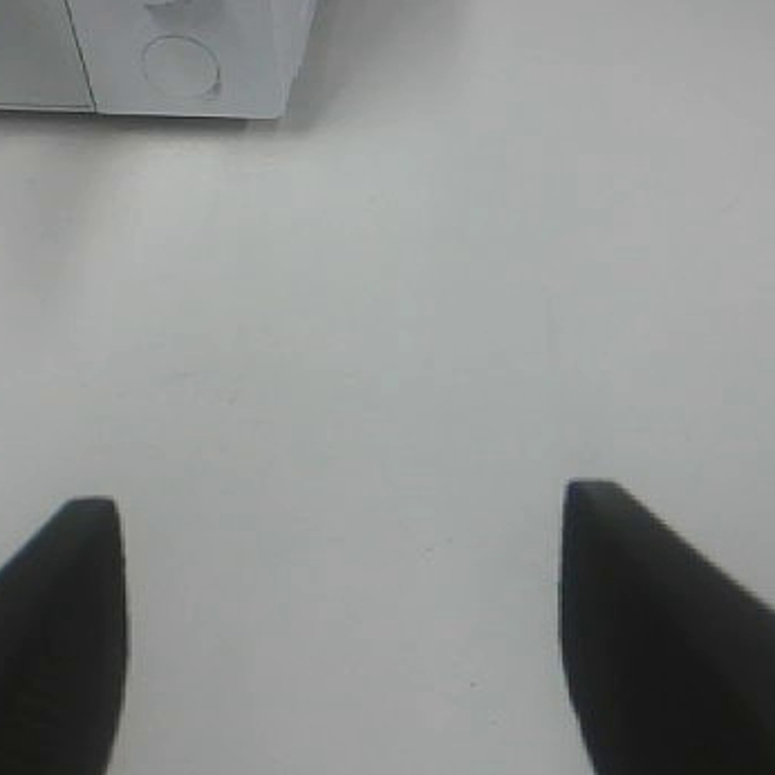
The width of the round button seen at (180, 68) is 3.3 centimeters.
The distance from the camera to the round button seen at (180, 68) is 49.7 centimeters.
